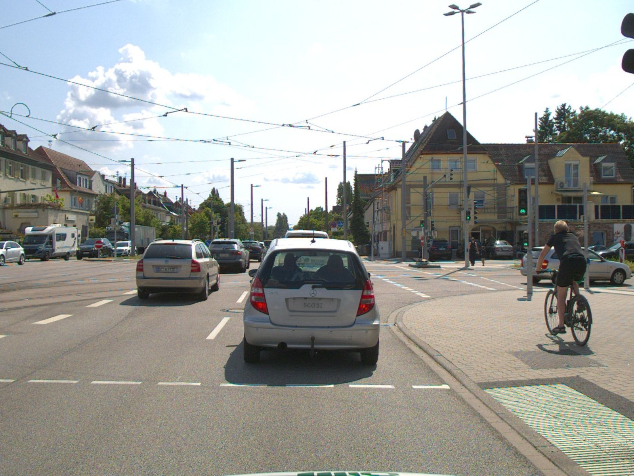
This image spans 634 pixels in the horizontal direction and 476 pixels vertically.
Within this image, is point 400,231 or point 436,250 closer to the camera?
point 436,250

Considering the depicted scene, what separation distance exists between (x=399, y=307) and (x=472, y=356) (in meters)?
7.24

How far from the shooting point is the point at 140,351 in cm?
887

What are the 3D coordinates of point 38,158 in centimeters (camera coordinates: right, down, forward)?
(-3303, -894, 7573)

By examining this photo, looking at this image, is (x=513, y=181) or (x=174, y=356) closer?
(x=174, y=356)

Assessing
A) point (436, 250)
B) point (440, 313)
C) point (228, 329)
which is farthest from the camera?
point (436, 250)

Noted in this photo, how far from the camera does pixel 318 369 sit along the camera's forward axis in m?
7.92

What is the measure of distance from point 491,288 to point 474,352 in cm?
1340

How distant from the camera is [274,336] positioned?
7495 millimetres

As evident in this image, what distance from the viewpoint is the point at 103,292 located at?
58.9 feet

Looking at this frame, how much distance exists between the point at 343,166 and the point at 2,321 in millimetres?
52489

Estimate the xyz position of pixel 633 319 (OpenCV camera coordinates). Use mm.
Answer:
(5968, 1469, 12098)

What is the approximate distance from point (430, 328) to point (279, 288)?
15.9 ft

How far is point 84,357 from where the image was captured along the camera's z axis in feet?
27.4

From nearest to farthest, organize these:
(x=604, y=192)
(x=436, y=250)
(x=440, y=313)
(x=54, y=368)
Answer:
(x=54, y=368), (x=440, y=313), (x=436, y=250), (x=604, y=192)

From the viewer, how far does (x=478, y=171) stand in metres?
57.3

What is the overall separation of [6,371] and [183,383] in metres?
2.24

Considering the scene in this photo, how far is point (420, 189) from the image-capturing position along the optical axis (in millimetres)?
57141

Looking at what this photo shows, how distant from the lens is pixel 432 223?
57160 millimetres

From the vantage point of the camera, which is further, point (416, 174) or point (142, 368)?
point (416, 174)

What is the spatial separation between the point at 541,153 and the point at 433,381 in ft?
185

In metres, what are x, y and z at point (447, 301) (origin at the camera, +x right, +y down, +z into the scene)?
(3.46, 1.60, 16.92)

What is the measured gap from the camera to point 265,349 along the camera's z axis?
7539mm
